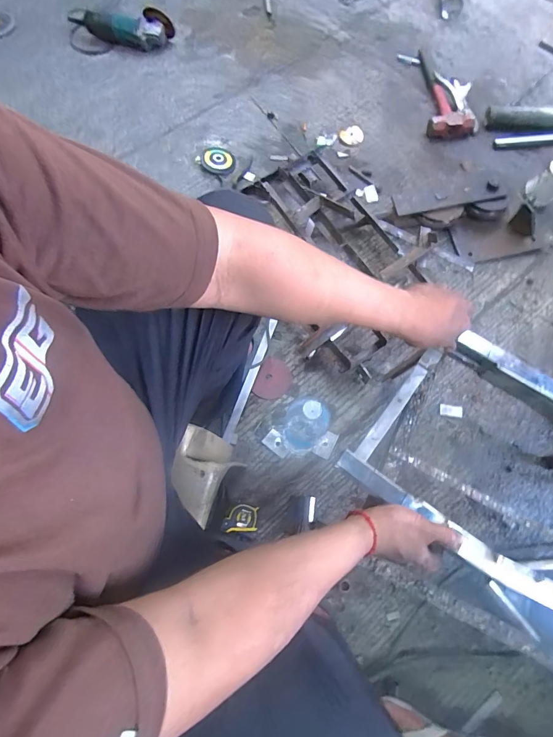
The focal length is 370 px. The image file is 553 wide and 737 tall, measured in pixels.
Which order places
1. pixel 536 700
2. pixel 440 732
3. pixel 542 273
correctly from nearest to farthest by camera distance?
pixel 440 732 → pixel 536 700 → pixel 542 273

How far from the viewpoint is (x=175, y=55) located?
4.062ft

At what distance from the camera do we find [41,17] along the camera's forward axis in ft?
4.430

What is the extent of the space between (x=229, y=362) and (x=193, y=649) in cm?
41.7

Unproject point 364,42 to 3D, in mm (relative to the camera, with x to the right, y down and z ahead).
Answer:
(296, -1082, 1265)

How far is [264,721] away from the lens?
28.8 centimetres

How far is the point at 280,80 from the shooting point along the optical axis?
1223mm

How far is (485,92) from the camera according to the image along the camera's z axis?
1180mm

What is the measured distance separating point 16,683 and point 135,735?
74mm

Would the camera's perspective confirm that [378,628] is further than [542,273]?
No

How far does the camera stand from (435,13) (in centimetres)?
131.4

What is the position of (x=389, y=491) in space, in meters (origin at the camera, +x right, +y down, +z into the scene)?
(0.144, 0.157, 0.465)

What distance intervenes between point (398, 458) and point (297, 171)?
0.863 meters

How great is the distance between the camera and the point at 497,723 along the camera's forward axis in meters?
0.645

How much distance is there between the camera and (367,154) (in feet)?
3.645

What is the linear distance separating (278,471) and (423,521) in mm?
411

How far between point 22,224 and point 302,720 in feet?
1.343

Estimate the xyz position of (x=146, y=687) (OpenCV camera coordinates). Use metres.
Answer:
(-0.076, 0.189, 0.217)

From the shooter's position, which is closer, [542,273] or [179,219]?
[179,219]

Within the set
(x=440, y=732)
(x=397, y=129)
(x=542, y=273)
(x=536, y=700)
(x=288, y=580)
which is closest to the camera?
(x=288, y=580)

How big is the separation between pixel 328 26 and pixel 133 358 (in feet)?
4.940

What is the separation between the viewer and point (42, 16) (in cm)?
134.6

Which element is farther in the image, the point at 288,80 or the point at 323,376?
the point at 288,80
